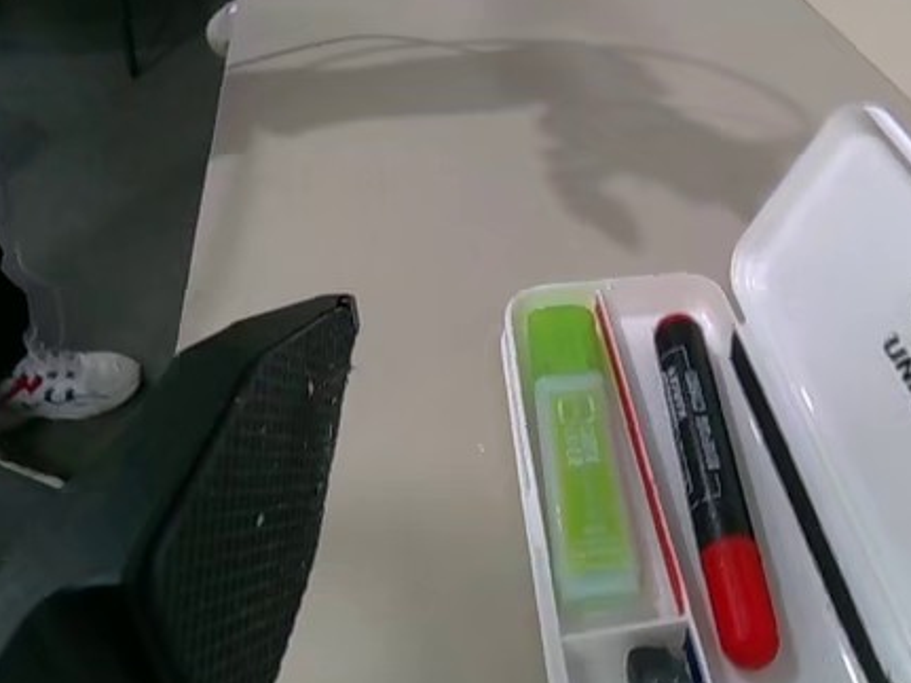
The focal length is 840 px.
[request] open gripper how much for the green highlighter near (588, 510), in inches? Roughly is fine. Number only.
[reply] 1
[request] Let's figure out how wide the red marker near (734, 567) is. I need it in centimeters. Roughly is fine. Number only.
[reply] 2
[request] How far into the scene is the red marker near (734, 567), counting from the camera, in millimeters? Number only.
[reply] 256
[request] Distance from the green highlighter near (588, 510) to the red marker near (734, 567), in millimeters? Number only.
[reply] 51
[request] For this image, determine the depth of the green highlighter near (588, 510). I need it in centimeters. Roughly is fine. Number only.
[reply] 28
